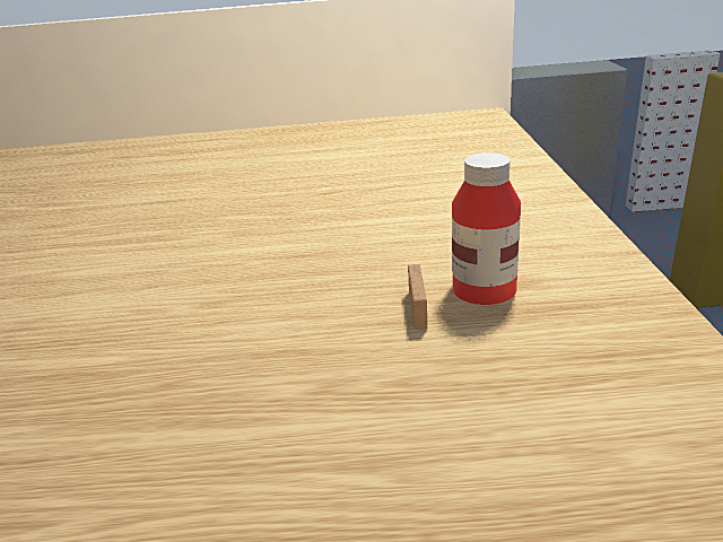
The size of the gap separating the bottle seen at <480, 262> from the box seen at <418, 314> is 24 millimeters.
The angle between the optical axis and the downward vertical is 62°.
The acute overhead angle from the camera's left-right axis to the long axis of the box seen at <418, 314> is 89°.
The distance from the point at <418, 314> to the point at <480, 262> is 58 millimeters.
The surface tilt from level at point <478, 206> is 62°.
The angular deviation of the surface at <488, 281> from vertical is 0°.
